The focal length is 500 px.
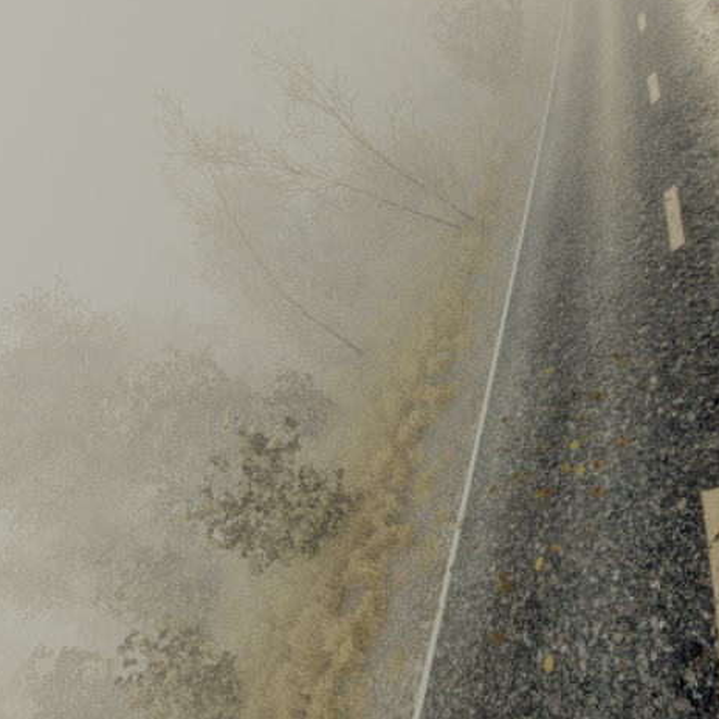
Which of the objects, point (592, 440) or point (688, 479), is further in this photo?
point (592, 440)

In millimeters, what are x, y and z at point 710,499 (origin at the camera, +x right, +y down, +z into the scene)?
(2721, 1104, 4168)

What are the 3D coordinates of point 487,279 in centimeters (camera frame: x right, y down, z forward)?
(329, -209, 1344)

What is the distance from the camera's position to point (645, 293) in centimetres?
652

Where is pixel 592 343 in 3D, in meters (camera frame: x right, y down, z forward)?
(3.04, -0.21, 6.90)

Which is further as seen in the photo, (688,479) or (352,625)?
(352,625)

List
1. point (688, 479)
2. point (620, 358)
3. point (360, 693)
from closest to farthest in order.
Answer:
point (688, 479) < point (620, 358) < point (360, 693)

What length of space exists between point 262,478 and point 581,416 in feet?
22.1

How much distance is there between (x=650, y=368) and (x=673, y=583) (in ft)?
7.89

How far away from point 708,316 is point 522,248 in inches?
269

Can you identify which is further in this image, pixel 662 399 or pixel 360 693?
pixel 360 693

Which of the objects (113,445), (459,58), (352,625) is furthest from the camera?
(459,58)

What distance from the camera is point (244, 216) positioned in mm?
18013

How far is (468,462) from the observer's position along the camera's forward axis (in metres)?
8.44

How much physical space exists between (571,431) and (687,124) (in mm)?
5473

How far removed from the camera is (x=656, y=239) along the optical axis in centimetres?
702

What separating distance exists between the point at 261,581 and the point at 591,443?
37.6 ft

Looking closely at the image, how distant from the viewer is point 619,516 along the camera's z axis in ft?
15.9

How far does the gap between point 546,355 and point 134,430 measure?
14682 mm

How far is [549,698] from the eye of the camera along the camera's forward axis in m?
4.35

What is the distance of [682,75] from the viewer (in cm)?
940

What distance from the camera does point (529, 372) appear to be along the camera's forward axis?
8.04 m

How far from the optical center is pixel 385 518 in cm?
973
